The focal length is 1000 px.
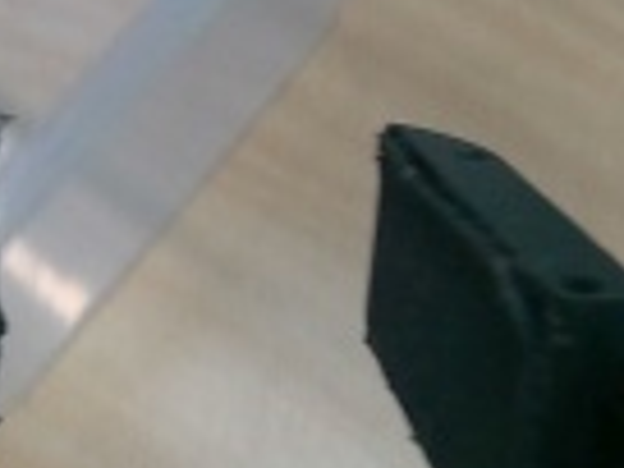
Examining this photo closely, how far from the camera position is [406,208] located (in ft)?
0.313

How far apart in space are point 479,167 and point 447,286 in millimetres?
13

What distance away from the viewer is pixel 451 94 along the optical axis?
27.5 centimetres

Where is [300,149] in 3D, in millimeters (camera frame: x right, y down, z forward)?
(-4, -22, 264)

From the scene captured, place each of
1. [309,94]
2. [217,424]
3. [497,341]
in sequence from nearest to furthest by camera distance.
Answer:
[497,341] < [217,424] < [309,94]

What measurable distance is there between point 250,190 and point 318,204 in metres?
0.018

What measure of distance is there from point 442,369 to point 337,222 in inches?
6.58

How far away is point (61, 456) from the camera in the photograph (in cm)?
22.7

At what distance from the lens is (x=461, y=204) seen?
0.292ft

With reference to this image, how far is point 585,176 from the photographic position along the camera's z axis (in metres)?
0.270

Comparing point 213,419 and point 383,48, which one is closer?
point 213,419

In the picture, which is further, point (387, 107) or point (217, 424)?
point (387, 107)

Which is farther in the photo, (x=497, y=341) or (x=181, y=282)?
(x=181, y=282)

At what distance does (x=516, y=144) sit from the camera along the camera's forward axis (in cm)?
27.1

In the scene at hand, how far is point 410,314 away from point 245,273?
0.510 feet

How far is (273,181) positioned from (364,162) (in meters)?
0.024

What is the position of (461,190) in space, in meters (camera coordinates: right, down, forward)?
(0.012, -0.004, 0.090)

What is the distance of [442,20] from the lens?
284 mm

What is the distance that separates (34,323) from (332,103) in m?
0.097

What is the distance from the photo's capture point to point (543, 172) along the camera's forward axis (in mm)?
269

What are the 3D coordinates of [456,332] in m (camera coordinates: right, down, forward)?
(0.011, 0.008, 0.088)

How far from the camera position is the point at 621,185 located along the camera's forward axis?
0.270 meters

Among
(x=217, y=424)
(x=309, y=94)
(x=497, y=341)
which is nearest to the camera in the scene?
(x=497, y=341)
